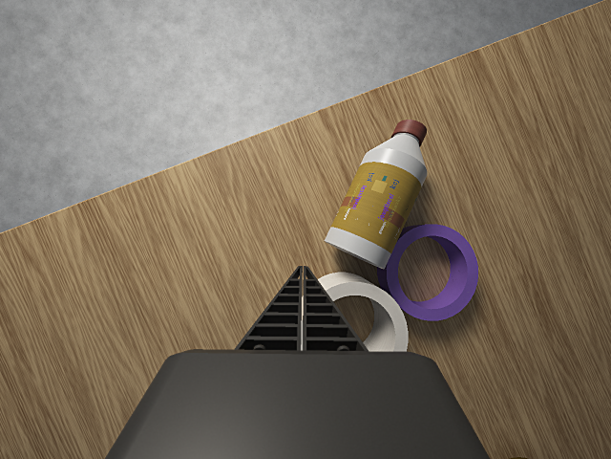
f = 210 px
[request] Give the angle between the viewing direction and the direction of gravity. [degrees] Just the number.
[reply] 4
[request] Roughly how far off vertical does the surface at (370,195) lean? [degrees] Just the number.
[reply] 59
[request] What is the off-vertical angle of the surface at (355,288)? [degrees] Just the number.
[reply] 90
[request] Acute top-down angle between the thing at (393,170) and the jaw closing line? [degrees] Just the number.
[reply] 65
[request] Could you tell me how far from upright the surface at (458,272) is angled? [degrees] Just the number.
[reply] 0
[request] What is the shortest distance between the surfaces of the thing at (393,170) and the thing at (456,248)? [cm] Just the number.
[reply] 0.6
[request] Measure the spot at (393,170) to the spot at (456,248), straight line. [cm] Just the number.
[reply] 11.9
